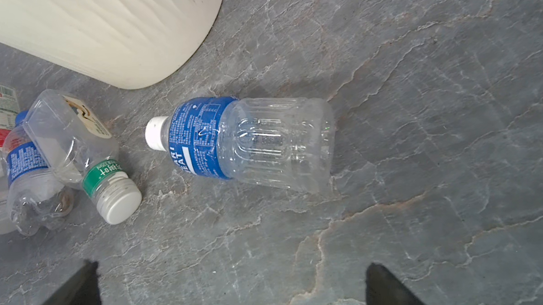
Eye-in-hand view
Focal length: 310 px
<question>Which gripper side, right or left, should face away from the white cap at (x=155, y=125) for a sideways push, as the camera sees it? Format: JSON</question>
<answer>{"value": "right"}</answer>
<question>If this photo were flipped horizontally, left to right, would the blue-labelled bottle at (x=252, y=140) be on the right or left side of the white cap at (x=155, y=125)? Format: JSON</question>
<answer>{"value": "left"}</answer>
